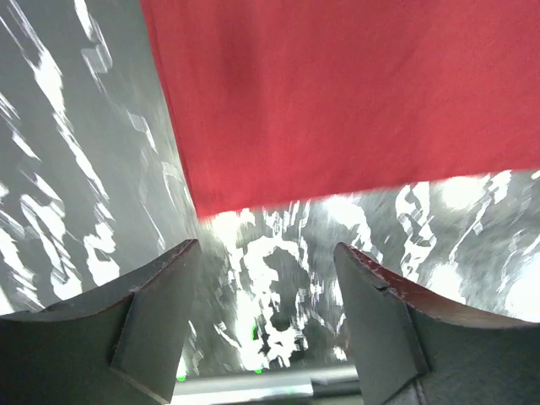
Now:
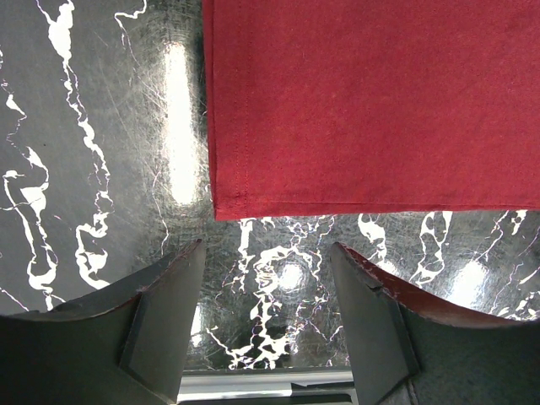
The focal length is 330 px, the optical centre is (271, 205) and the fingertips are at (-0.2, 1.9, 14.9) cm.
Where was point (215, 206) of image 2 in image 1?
[195, 207]
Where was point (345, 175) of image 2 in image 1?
[306, 164]
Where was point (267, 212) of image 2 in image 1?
[243, 206]
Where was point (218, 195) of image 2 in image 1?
[195, 197]
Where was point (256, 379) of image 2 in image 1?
[275, 378]
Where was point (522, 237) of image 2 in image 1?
[513, 201]
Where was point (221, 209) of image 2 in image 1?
[201, 210]
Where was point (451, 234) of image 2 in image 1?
[432, 209]
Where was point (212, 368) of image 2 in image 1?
[230, 368]
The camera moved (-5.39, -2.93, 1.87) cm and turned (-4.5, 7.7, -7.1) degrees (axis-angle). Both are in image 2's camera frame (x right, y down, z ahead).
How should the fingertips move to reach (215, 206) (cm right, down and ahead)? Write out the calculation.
Match in image 1: (195, 207)
Lens distortion: small
Corrected for the turn = (195, 207) rotated by (4.5, -7.7, 7.1) degrees = (148, 168)
Shift in x = 148 − 215 = -67 px
Pixels from centre = 148 − 271 = -123 px
Depth = (focal length × move right − pixels from centre × move ahead) ÷ shift = (330 × (-5.39) − (-123) × 1.87) ÷ (-67) = (-1778.7 − (-230.01)) ÷ (-67) = -1548.69 ÷ (-67) = 23.1 cm
Right of the camera = (x − centre x) × depth ÷ focal length = (215 − 271) × 23.1 ÷ 330 = -3.9 cm
Down from the camera = (y − centre y) × depth ÷ focal length = (206 − 205) × 23.1 ÷ 330 = 0.1 cm
Offset = (right, down, depth) − fingertips = (-3.9, 0.1, 23.1) − (-0.2, 1.9, 14.9) = (-3.7, -1.8, 8.2) cm
Between the fingers? no
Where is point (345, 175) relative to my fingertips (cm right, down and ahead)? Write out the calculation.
Match in image 1: (306, 164)
Lens distortion: small
Corrected for the turn = (306, 164) rotated by (4.5, -7.7, 7.1) degrees = (268, 140)
Shift in x = 268 − 345 = -77 px
Pixels from centre = 268 − 271 = -3 px
Depth = (focal length × move right − pixels from centre × move ahead) ÷ shift = (330 × (-5.39) − (-3) × 1.87) ÷ (-77) = (-1778.7 − (-5.61)) ÷ (-77) = -1773.09 ÷ (-77) = 23.0 cm
Right of the camera = (x − centre x) × depth ÷ focal length = (345 − 271) × 23.0 ÷ 330 = 5.2 cm
Down from the camera = (y − centre y) × depth ÷ focal length = (175 − 205) × 23.0 ÷ 330 = -2.1 cm
Offset = (right, down, depth) − fingertips = (5.2, -2.1, 23.0) − (-0.2, 1.9, 14.9) = (5.4, -4.0, 8.1) cm
Between the fingers? no
